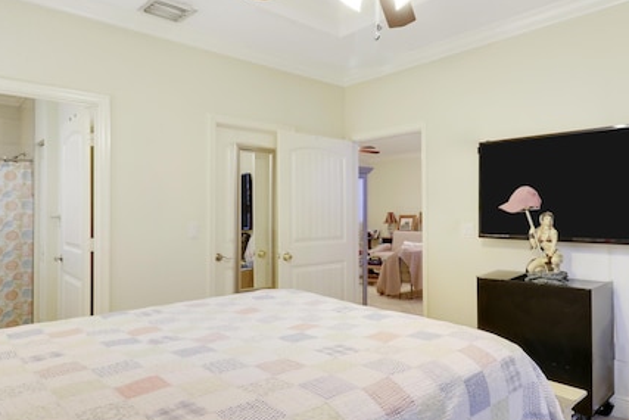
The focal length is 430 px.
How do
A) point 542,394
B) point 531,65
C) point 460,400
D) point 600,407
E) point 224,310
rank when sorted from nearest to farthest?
point 460,400 < point 542,394 < point 224,310 < point 600,407 < point 531,65

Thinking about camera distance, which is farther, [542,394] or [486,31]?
[486,31]

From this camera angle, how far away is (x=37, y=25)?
2.74m

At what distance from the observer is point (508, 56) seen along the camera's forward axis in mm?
3056

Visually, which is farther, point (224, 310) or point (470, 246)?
point (470, 246)

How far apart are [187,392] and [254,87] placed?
2.98m

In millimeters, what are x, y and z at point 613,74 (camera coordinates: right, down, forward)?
(1848, -835, 2554)

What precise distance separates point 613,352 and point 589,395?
17.3 inches

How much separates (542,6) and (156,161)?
2.83m

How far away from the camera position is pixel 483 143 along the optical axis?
314cm

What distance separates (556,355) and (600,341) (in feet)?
0.84

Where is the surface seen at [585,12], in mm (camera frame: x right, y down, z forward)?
(1735, -1259, 2661)

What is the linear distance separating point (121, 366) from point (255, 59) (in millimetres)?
2893

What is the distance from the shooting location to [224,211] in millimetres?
3554

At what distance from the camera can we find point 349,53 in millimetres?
3701

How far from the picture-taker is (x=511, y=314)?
262 cm

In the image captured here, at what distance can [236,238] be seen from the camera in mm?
3604

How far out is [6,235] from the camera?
426cm

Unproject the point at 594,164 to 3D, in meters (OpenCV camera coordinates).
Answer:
(1.75, -0.28, 2.58)

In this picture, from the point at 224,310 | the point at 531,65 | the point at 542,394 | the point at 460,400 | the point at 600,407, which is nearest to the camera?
the point at 460,400

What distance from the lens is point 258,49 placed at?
11.8ft

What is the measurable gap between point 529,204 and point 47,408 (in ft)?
8.76
